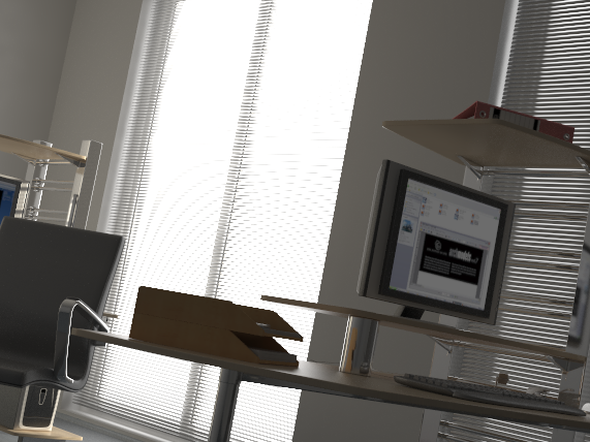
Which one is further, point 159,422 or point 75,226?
point 159,422

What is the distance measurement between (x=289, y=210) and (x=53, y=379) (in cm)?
223

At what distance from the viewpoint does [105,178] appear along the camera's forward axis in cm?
603

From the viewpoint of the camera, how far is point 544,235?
386 centimetres

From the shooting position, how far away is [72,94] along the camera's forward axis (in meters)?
6.51

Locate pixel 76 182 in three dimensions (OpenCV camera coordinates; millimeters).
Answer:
(-1091, -191, 4671)

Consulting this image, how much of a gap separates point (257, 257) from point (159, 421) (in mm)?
1161

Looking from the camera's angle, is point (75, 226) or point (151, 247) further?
point (151, 247)

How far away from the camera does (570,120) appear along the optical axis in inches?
154

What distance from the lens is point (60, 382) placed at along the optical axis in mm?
3154

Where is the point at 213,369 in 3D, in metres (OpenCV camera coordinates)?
(-0.47, 0.85, 5.24)

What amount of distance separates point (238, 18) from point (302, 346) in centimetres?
206

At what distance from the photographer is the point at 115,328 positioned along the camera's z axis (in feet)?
19.5

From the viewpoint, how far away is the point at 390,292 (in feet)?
8.06

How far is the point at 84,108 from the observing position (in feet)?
20.9

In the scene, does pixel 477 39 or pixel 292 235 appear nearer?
pixel 477 39

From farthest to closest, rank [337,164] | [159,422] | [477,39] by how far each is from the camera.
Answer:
[159,422] > [337,164] > [477,39]

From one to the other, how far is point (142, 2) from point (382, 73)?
224 cm

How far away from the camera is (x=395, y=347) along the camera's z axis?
4.18m

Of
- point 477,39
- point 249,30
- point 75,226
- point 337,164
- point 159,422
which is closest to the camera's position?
point 477,39

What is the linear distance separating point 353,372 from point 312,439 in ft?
7.52

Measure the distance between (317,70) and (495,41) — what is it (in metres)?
1.28

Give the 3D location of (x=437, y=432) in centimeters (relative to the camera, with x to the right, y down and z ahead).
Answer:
(46, 69, 294)
